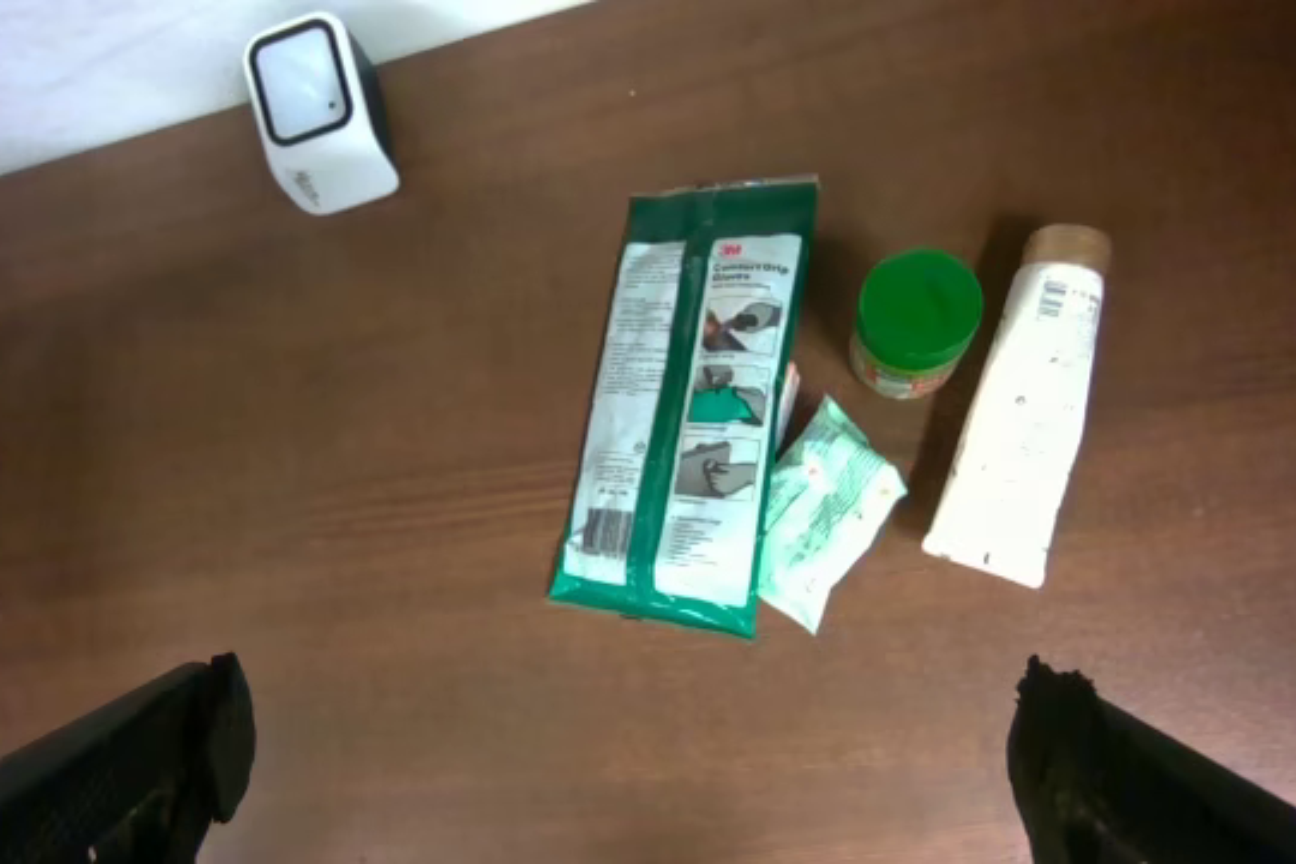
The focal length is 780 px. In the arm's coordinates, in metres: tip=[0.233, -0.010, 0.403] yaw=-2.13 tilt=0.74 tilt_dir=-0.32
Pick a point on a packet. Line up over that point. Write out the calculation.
Packet: pixel (661, 531)
Going straight down, the gripper lands at: (756, 669)
Error right in the image: about -0.054 m
Error up in the image: about 0.084 m
Image right, in the arm's axes = (cos(yaw), sin(yaw)) = (cos(-2.13), sin(-2.13)) = (-0.531, -0.848)
Image up, in the arm's axes = (-sin(yaw), cos(yaw)) = (0.848, -0.531)
Move = error right * image right + error up * image up = -0.054 * (-0.531, -0.848) + 0.084 * (0.848, -0.531) = (0.100, 0.001) m
Target = tip + move = (0.233, -0.010) + (0.100, 0.001) = (0.333, -0.009) m
Distance to move = sqrt(0.100^2 + 0.001^2) = 0.100 m
Already lined up (within 0.02 m)? 0.100 >= 0.02, so no
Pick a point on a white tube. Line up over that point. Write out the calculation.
White tube: pixel (992, 526)
Going straight down, the gripper lands at: (756, 669)
Error right in the image: about 0.141 m
Error up in the image: about 0.081 m
Image right, in the arm's axes = (cos(yaw), sin(yaw)) = (cos(-2.13), sin(-2.13)) = (-0.531, -0.848)
Image up, in the arm's axes = (-sin(yaw), cos(yaw)) = (0.848, -0.531)
Move = error right * image right + error up * image up = 0.141 * (-0.531, -0.848) + 0.081 * (0.848, -0.531) = (-0.006, -0.163) m
Target = tip + move = (0.233, -0.010) + (-0.006, -0.163) = (0.227, -0.173) m
Distance to move = sqrt((-0.006)^2 + (-0.163)^2) = 0.163 m
Already lined up (within 0.02 m)? 0.163 >= 0.02, so no
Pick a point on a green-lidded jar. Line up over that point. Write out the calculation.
Green-lidded jar: pixel (922, 301)
Going straight down, the gripper lands at: (756, 669)
Error right in the image: about 0.105 m
Error up in the image: about 0.199 m
Image right, in the arm's axes = (cos(yaw), sin(yaw)) = (cos(-2.13), sin(-2.13)) = (-0.531, -0.848)
Image up, in the arm's axes = (-sin(yaw), cos(yaw)) = (0.848, -0.531)
Move = error right * image right + error up * image up = 0.105 * (-0.531, -0.848) + 0.199 * (0.848, -0.531) = (0.113, -0.195) m
Target = tip + move = (0.233, -0.010) + (0.113, -0.195) = (0.346, -0.205) m
Distance to move = sqrt(0.113^2 + (-0.195)^2) = 0.225 m
Already lined up (within 0.02 m)? 0.225 >= 0.02, so no
